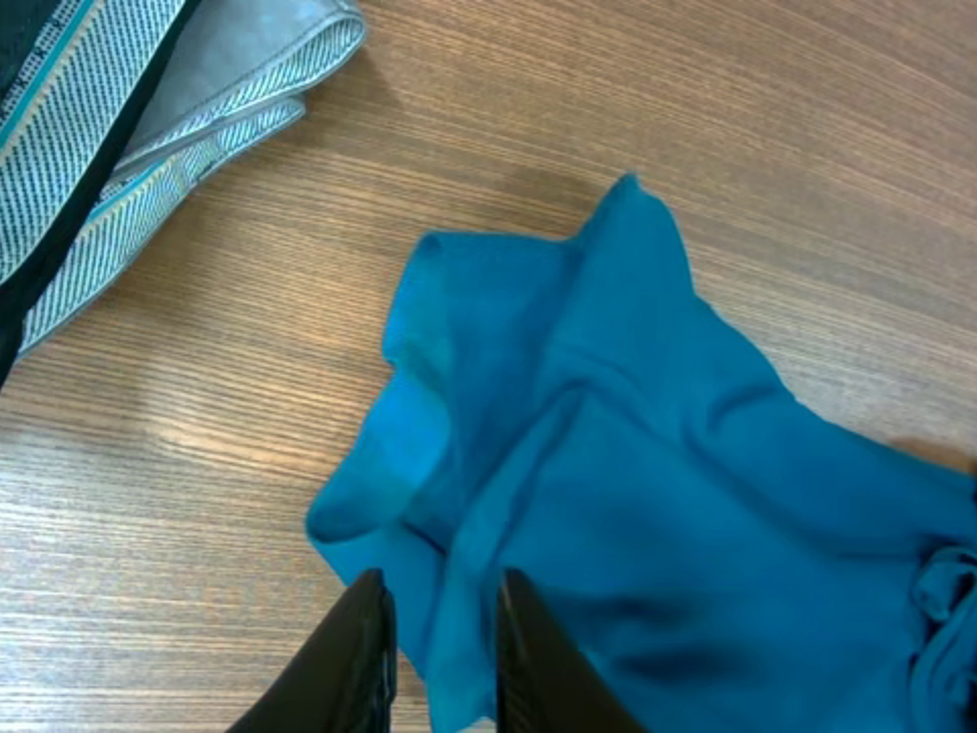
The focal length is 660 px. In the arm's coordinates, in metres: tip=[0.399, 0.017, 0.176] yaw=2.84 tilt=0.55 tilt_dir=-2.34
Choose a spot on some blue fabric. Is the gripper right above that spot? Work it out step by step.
Blue fabric: pixel (794, 581)
Where the gripper would land: (326, 462)
Error right in the image ≈ 0.222 m
Error up in the image ≈ -0.060 m
Image right, in the arm's axes = (cos(yaw), sin(yaw)) = (cos(2.84), sin(2.84)) = (-0.955, 0.297)
Image up, in the arm's axes = (-sin(yaw), cos(yaw)) = (-0.297, -0.955)
Move = error right × image right + error up × image up = 0.222 × (-0.955, 0.297) + (-0.060) × (-0.297, -0.955) = (-0.194, 0.123) m
New position = tip + move = (0.399, 0.017) + (-0.194, 0.123) = (0.205, 0.140) m
Length of the move = √((-0.194)² + 0.123²) = 0.230 m
Lined up (within 0.02 m)? 0.230 ≥ 0.02, so no
